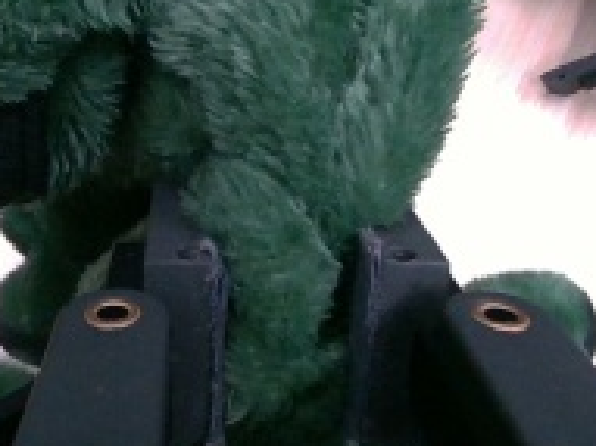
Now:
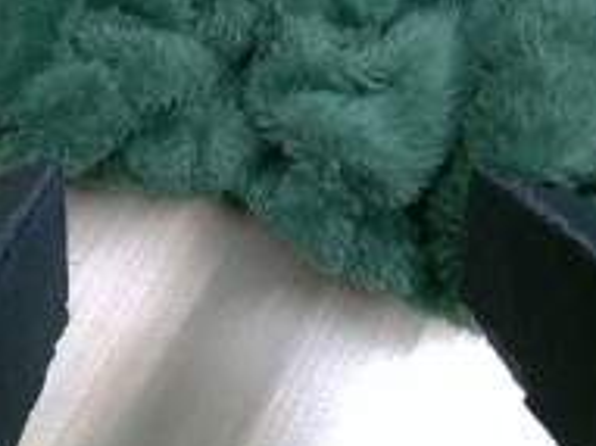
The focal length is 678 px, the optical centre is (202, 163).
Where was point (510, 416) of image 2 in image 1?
hidden
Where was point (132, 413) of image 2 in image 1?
hidden
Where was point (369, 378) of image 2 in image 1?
hidden
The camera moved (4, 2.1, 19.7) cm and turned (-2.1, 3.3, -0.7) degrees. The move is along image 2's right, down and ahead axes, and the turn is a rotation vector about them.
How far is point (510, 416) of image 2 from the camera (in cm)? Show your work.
In image 1: hidden, so can't triangulate
Depth ≈ 14.6 cm
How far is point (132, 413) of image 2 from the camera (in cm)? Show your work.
In image 1: hidden, so can't triangulate
Depth ≈ 13.7 cm
